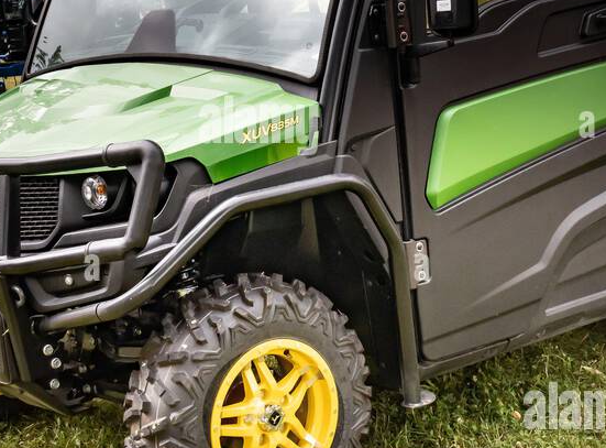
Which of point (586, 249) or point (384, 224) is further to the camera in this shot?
point (586, 249)

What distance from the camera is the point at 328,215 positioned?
380 cm

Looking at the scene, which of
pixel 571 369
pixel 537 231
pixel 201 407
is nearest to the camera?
pixel 201 407

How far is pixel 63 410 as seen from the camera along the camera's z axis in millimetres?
3594

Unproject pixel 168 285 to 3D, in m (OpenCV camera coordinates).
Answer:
(-0.40, 0.18, 3.62)

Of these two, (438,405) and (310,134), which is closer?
(310,134)

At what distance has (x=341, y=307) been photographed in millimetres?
3947

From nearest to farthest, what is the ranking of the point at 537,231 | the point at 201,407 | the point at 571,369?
the point at 201,407 < the point at 537,231 < the point at 571,369

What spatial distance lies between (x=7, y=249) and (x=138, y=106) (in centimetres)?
61

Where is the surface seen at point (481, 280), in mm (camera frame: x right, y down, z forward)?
(590, 185, 4051)

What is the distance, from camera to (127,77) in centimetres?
393

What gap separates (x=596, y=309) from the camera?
14.9 ft

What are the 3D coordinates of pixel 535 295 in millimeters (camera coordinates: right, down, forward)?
(805, 247, 4249)

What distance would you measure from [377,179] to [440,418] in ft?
3.82

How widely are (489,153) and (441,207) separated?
277 millimetres

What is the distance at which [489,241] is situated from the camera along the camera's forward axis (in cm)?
406

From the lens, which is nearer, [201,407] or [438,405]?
[201,407]

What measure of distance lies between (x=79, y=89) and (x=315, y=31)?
2.77 feet

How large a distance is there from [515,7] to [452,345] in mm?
1146

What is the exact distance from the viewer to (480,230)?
4.02 m

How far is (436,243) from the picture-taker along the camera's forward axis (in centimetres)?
389

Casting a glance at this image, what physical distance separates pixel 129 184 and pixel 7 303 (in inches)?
18.9

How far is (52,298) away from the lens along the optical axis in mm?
3393
